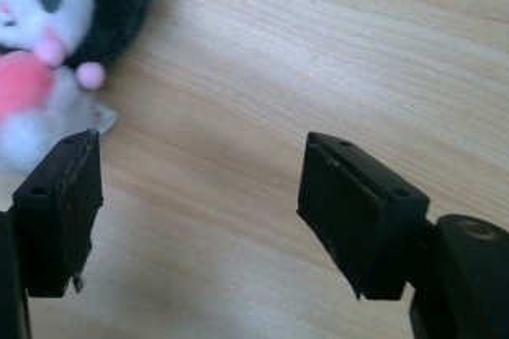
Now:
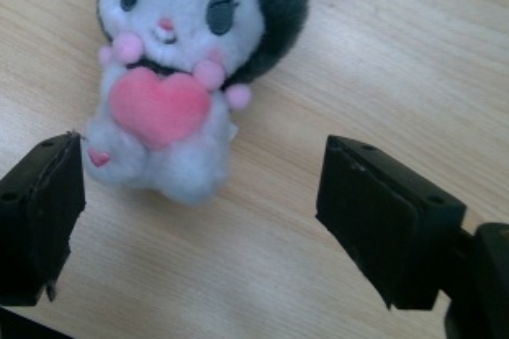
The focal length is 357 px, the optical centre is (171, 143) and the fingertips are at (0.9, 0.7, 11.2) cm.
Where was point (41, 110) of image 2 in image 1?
out of view
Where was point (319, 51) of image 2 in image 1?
[194, 38]
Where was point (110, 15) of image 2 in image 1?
out of view
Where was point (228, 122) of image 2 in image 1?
[79, 98]
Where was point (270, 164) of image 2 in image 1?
[157, 150]
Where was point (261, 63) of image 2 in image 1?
[100, 38]
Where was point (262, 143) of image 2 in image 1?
[146, 129]
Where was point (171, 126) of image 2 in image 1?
[5, 99]
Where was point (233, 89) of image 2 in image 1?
[82, 67]
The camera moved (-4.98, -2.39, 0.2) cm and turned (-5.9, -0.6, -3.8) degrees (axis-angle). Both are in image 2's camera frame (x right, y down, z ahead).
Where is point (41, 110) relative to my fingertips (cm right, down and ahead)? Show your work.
Match in image 1: out of view, so can't triangulate
Estimated depth ≈ 15.8 cm
Right of the camera = (x - centre x) × depth / focal length = (41 - 171) × 15.8 / 357 = -5.8 cm
Down from the camera = (y - centre y) × depth / focal length = (110 - 143) × 15.8 / 357 = -1.5 cm
Offset = (right, down, depth) - fingertips = (-5.8, -1.5, 15.8) - (0.9, 0.7, 11.2) = (-6.7, -2.2, 4.6) cm
Between the fingers? no
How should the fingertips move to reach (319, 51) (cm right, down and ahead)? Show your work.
Match in image 1: (194, 38)
Lens distortion: small
Without the rotation = (194, 38) rotated by (5.9, 0.6, 3.8) degrees = (207, -1)
Parallax in x = 207 - 319 = -112 px
Pixels from centre = 207 - 171 = 36 px
Depth = (focal length × move right - pixels from centre × move ahead) / parallax = (357 × (-4.98) - 36 × 0.2) / (-112) = (-1777.86 - 7.2) / (-112) = -1785.06 / (-112) = 15.9 cm
Right of the camera = (x - centre x) × depth / focal length = (319 - 171) × 15.9 / 357 = 6.6 cm
Down from the camera = (y - centre y) × depth / focal length = (51 - 143) × 15.9 / 357 = -4.1 cm
Offset = (right, down, depth) - fingertips = (6.6, -4.1, 15.9) - (0.9, 0.7, 11.2) = (5.7, -4.8, 4.7) cm
Between the fingers? no
